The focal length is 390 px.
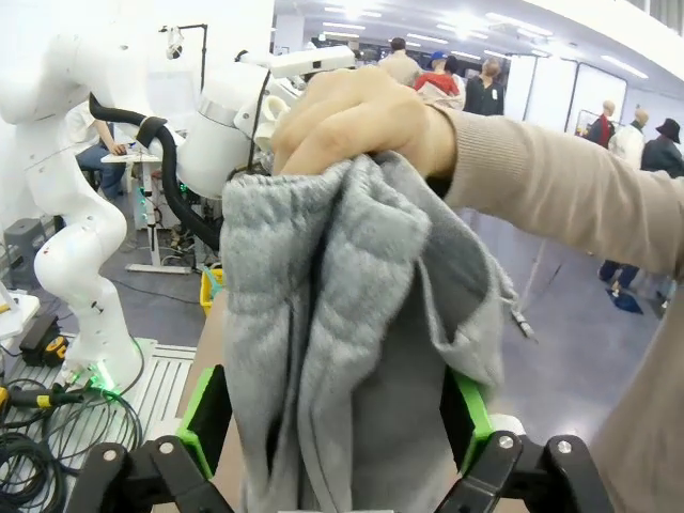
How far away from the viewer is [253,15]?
10.412 ft

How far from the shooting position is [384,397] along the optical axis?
0.128 m

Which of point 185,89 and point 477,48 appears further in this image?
point 477,48

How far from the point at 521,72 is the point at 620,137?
2827mm

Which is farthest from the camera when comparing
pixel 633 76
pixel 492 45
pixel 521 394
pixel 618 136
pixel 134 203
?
pixel 492 45

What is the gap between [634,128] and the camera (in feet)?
9.276

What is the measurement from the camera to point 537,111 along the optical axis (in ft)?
16.145

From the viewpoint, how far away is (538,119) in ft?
16.135

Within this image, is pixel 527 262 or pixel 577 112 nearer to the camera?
pixel 527 262

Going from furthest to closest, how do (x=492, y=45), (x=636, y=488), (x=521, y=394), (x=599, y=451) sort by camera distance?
1. (x=492, y=45)
2. (x=521, y=394)
3. (x=599, y=451)
4. (x=636, y=488)

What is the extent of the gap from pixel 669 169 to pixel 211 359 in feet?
11.981

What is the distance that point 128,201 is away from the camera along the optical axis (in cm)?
296.7

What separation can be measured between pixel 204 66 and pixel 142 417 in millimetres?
2100

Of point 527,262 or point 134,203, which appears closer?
point 134,203

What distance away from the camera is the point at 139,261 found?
98.13 inches

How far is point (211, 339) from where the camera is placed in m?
0.763

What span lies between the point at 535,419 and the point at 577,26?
4388 mm

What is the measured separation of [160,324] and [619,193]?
214.5cm

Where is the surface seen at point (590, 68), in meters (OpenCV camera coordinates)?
(3.488, -2.793, 4.146)

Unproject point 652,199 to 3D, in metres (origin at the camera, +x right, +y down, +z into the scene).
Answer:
(0.305, -0.067, 0.291)

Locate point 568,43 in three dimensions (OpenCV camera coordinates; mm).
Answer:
(3120, -3101, 4074)

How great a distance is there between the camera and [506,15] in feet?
12.977

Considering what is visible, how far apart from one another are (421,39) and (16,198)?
560.4 cm
